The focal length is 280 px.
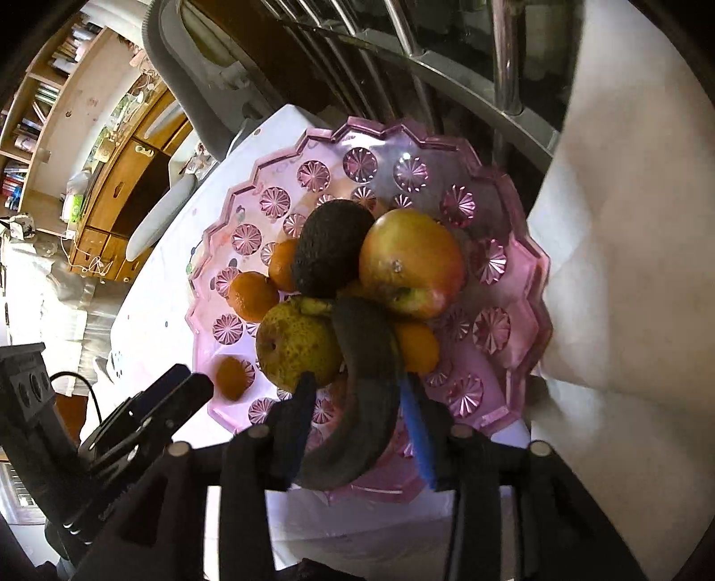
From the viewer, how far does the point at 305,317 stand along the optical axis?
186 millimetres

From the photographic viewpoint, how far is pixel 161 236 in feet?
1.334

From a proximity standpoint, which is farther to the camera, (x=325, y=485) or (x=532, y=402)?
(x=532, y=402)

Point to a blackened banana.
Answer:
(362, 389)

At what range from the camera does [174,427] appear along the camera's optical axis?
115 millimetres

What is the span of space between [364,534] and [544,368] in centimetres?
23.1

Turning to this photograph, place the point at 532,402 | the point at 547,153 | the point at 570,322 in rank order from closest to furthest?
1. the point at 570,322
2. the point at 547,153
3. the point at 532,402

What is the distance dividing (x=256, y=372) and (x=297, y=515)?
0.568ft

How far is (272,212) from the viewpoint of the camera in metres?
0.228

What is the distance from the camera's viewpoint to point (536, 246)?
12.1cm

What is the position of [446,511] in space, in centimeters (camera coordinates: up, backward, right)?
(-17.6, -18.0, 7.7)

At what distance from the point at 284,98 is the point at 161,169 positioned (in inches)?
24.56

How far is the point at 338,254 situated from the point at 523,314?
12.0 cm

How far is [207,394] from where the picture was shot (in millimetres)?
141

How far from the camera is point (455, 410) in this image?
0.150 metres

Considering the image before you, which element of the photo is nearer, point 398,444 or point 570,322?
point 570,322

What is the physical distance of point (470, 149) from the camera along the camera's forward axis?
0.457ft

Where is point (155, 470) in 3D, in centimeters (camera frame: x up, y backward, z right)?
(-4.7, -5.1, -5.8)

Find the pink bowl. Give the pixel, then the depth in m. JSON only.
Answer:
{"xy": [514, 286], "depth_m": 0.138}
